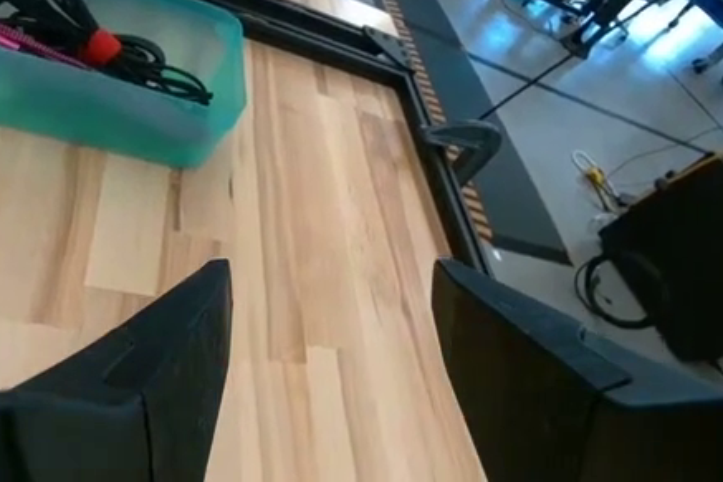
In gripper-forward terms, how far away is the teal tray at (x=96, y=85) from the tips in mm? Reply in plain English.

Counting only the direction the gripper points, the teal tray at (x=96, y=85) is ahead of the jaw tips by 231 mm.

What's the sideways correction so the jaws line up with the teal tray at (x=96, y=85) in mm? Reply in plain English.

The left/right displacement of the teal tray at (x=96, y=85) relative to the tool tip is 129 mm left.

